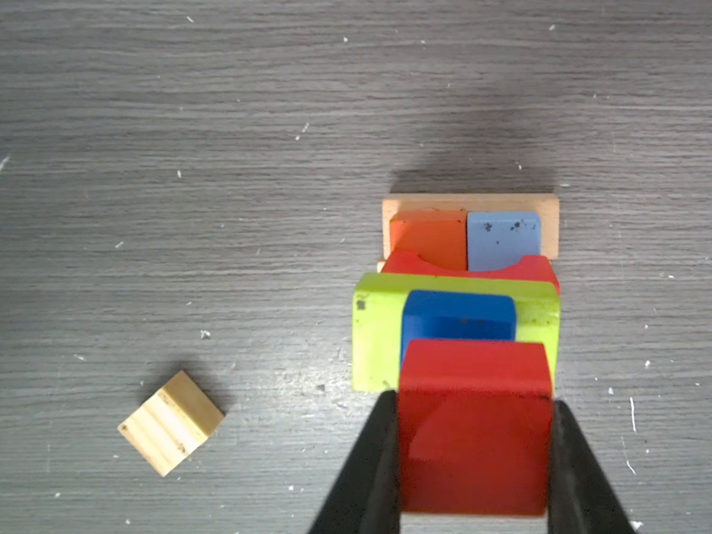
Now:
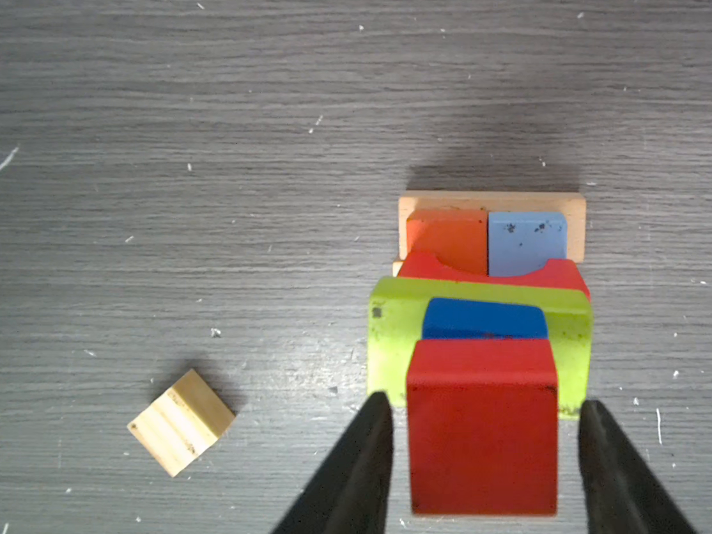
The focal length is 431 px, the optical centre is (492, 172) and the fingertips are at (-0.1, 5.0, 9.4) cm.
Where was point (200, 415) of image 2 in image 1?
[190, 415]
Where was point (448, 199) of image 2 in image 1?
[429, 201]
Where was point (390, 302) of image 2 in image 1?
[372, 295]
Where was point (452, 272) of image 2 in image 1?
[432, 268]
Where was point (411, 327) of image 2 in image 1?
[391, 319]
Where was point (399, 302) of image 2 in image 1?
[380, 295]
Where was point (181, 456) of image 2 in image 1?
[172, 457]
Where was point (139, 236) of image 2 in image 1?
[128, 242]
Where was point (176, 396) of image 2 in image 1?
[167, 397]
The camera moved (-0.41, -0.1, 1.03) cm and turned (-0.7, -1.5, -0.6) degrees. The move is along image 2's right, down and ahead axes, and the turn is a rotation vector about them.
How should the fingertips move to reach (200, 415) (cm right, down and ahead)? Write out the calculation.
Match in image 1: (190, 415)
Lens distortion: small
Without the rotation = (190, 415) rotated by (0.7, 1.5, 0.6) degrees = (206, 401)
Disparity in y = 401 - 415 = -14 px
Pixels from centre = 401 - 172 = 229 px
Depth = (focal length · move down - pixels from centre · move ahead) / disparity = (431 · (-0.1) - 229 · 1.03) / (-14) = (-43.1 - 235.87) / (-14) = -278.97 / (-14) = 19.9 cm
Right of the camera ≈ -13.5 cm
Down from the camera ≈ 10.5 cm
From the fingertips = (right, down, depth) - fingertips = (-13.5, 10.5, 19.9) - (-0.1, 5.0, 9.4) = (-13.4, 5.5, 10.5) cm
Between the fingers? no
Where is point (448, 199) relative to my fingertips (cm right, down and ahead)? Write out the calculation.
Match in image 1: (429, 201)
Lens distortion: small
Without the rotation = (429, 201) rotated by (0.7, 1.5, 0.6) degrees = (440, 195)
Disparity in x = 440 - 448 = -8 px, too small to triangulate
Estimated depth ≈ 17.2 cm
Right of the camera = (x - centre x) · depth / focal length = (448 - 492) · 17.2 / 431 = -1.8 cm
Down from the camera = (y - centre y) · depth / focal length = (199 - 172) · 17.2 / 431 = 1.1 cm
From the fingertips = (right, down, depth) - fingertips = (-1.8, 1.1, 17.2) - (-0.1, 5.0, 9.4) = (-1.7, -3.9, 7.8) cm
Between the fingers? no
